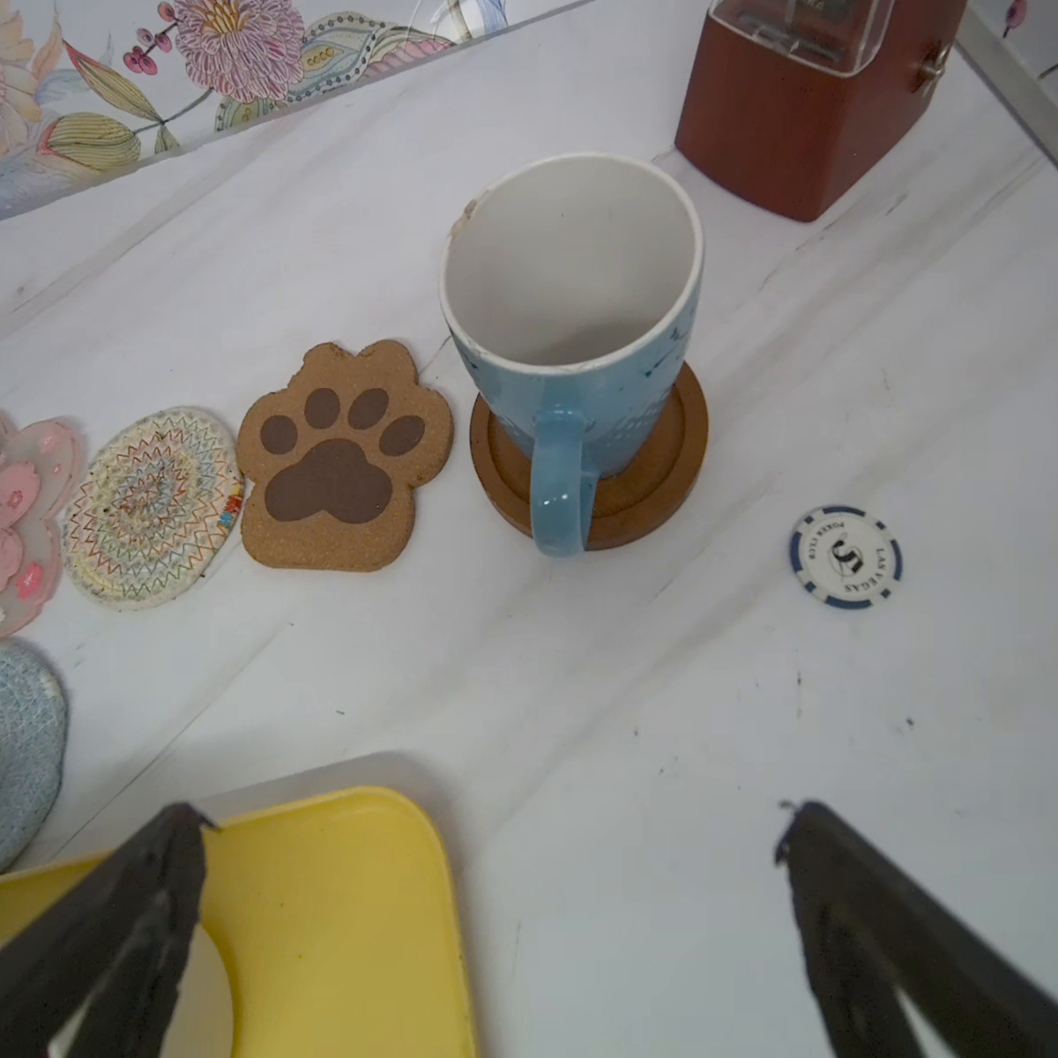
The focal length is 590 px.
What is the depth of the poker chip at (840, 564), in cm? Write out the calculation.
Actual span ~ 4.0 cm
Opposite edges: (822, 601), (866, 513)
Apparent span = sqrt((866 - 822)**2 + (601 - 513)**2) = 98 px
Distance from the camera = focal length * actual span / apparent span = 590 * 4.0 / 98 = 24.1 cm
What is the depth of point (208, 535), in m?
0.303
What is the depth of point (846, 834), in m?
0.082
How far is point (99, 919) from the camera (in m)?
0.071
